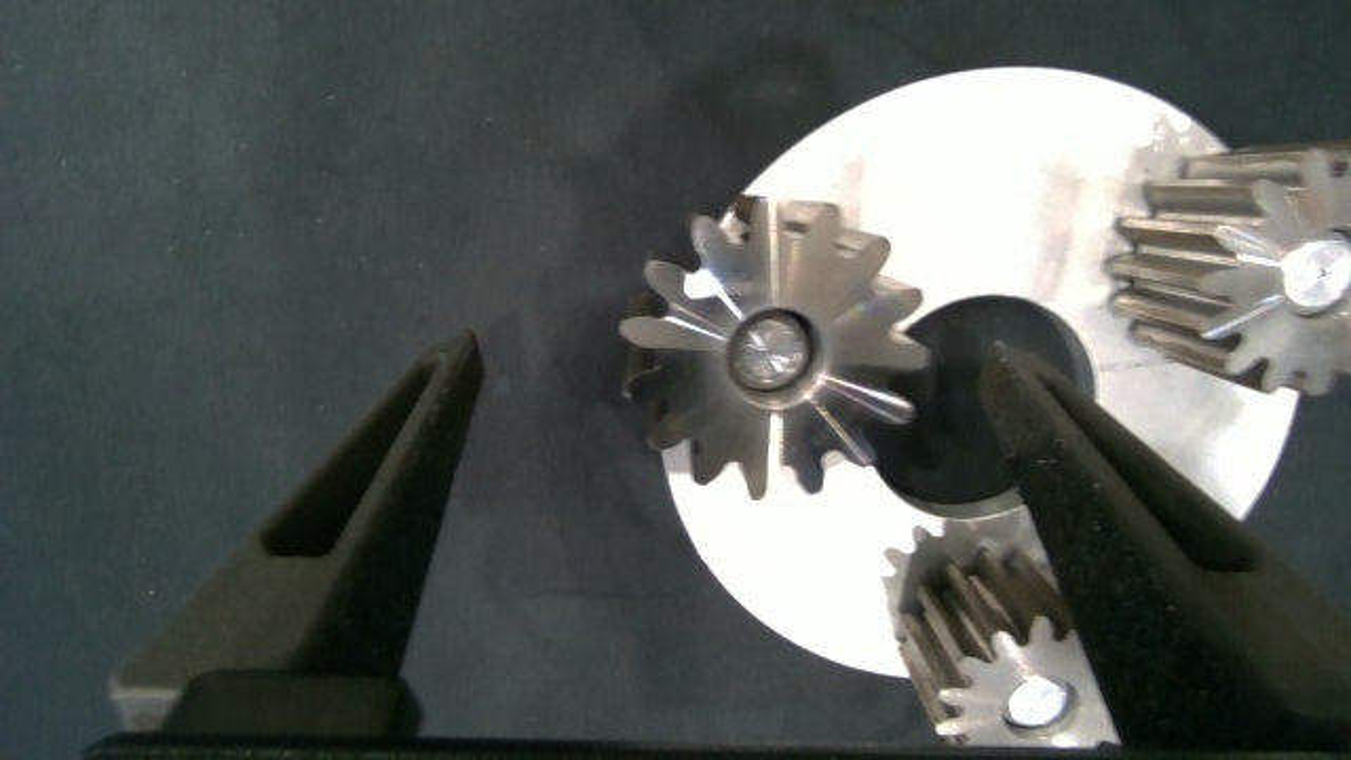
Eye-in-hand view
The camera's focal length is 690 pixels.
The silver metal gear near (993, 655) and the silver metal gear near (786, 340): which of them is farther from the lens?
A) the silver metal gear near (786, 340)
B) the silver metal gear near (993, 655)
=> B
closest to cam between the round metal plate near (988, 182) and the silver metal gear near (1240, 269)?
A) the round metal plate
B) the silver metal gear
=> B
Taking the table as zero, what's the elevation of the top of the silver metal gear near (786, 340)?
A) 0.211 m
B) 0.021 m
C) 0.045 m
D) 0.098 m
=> C
